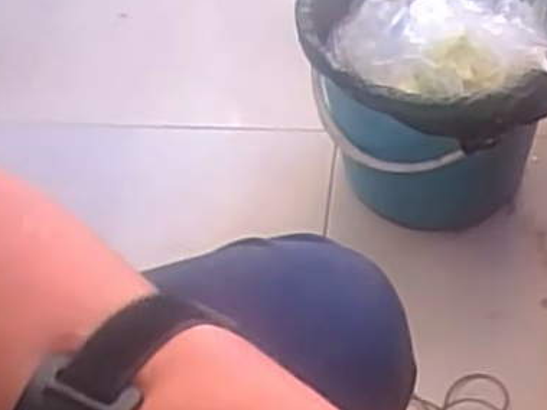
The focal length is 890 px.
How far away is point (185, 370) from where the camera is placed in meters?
0.281

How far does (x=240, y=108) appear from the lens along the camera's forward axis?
46.09 inches

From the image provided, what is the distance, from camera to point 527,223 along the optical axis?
1000 mm

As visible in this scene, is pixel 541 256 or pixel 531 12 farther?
pixel 541 256

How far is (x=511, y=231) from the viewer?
0.991m

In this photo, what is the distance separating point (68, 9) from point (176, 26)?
0.512 feet

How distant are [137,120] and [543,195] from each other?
52.3 centimetres

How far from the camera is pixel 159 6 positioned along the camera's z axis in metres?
1.352

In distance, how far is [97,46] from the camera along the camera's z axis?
1271 millimetres

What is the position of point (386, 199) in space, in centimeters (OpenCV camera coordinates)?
(13.3, -0.6, 103.9)

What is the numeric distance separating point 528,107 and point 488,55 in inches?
3.32

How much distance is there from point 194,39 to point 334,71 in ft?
1.580

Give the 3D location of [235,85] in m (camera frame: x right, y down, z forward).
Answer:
(-0.048, -0.160, 1.203)

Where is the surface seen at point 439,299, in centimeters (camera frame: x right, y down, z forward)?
(18.2, 10.3, 96.0)

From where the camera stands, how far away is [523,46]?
2.691 ft

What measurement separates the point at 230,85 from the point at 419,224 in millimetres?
335

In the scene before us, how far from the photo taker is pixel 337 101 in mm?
880

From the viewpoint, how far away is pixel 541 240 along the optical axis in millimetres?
980

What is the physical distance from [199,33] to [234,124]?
0.674 feet
